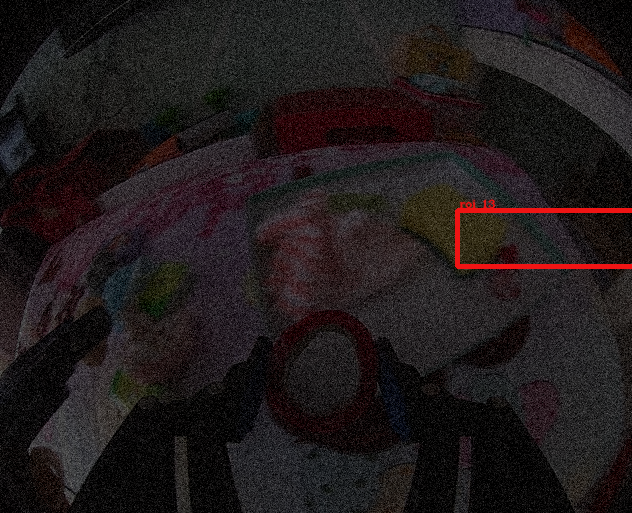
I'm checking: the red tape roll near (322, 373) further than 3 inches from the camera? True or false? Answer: True.
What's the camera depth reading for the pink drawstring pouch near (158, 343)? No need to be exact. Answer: 6 inches.
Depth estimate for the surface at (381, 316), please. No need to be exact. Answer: 7 inches.
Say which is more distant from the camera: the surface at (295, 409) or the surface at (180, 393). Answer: The surface at (180, 393).
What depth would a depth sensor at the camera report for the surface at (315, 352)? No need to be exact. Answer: 7 inches.
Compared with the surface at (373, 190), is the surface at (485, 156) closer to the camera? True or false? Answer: False.
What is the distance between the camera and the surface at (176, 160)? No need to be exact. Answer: 14 inches.
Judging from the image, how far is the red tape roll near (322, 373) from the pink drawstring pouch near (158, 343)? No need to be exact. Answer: 5 inches.
